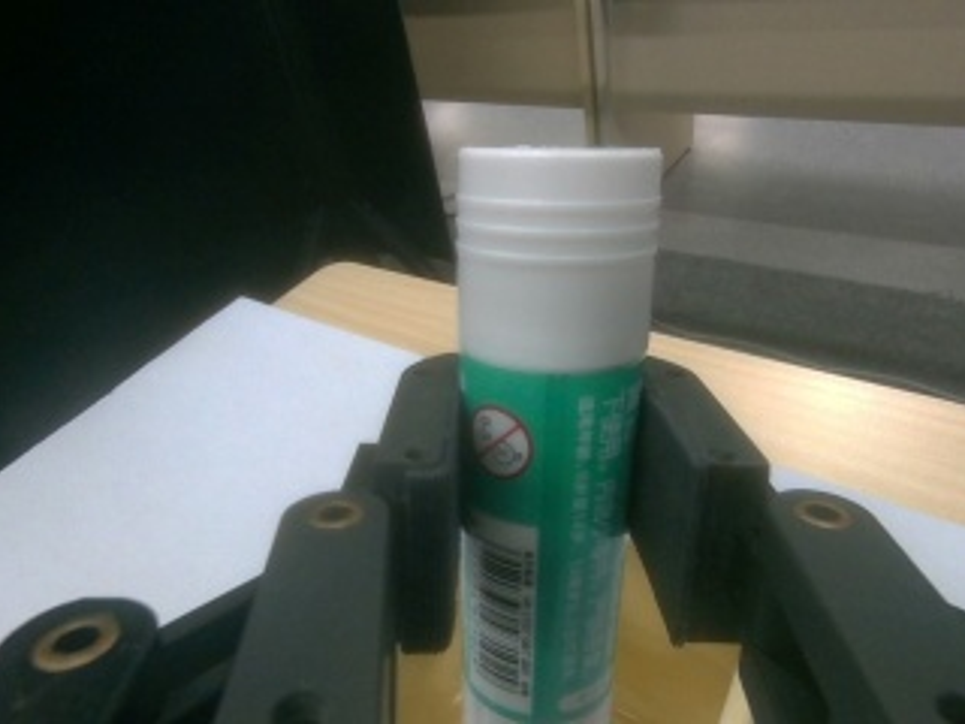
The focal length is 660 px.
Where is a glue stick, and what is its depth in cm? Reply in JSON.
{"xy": [559, 203], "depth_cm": 7.7}
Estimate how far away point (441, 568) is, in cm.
7.6
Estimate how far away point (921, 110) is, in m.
1.251
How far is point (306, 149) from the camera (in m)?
1.147
